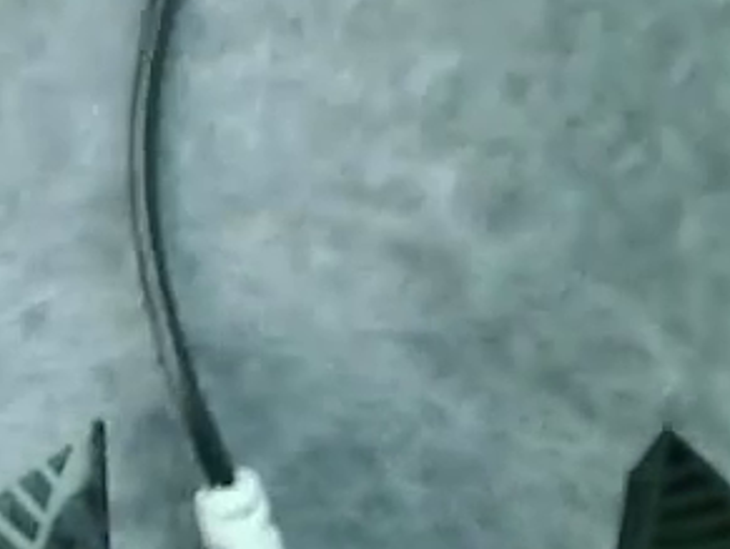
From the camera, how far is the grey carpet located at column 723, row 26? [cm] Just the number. 14.3
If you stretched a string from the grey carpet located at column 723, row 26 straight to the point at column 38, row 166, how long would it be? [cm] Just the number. 8.4
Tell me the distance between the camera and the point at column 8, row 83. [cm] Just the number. 12.8
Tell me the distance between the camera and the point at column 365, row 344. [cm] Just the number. 14.3
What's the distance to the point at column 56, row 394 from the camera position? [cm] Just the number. 13.7
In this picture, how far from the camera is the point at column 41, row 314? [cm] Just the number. 13.4
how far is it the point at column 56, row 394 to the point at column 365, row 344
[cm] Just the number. 3.9
